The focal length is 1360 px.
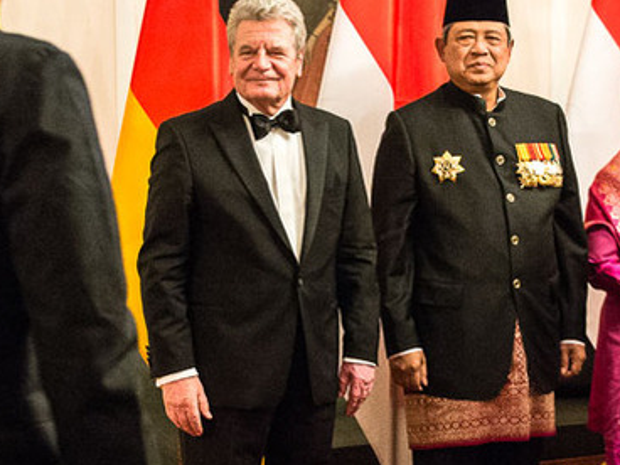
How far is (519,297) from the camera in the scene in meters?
3.45

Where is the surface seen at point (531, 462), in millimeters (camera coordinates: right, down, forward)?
(580, 602, 3531)

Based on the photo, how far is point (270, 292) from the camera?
313 centimetres

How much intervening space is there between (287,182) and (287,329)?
0.36 m

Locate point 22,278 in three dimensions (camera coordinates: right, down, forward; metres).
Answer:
(-0.27, 0.04, 1.29)

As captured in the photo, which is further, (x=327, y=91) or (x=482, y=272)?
(x=327, y=91)

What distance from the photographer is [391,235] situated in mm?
3404

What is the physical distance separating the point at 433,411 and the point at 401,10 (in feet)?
4.60

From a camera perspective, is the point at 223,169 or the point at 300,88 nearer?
the point at 223,169

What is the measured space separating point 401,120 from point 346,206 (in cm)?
31

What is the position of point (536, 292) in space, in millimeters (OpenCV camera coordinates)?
(582, 154, 3477)

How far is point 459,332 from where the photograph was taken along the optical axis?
133 inches

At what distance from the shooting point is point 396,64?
415 cm

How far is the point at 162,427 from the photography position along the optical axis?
442cm

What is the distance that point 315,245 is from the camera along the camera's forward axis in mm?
3208

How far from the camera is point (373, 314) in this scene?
332 cm

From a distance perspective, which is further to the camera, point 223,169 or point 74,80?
point 223,169

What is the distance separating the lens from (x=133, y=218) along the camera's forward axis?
3898 millimetres

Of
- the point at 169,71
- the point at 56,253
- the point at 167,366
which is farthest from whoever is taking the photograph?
the point at 169,71

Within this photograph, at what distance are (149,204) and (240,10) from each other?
504 mm

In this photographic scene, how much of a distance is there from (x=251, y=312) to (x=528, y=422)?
32.1 inches

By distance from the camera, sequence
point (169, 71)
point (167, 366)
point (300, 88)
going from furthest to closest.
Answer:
point (300, 88), point (169, 71), point (167, 366)

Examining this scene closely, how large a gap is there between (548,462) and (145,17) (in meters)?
2.01
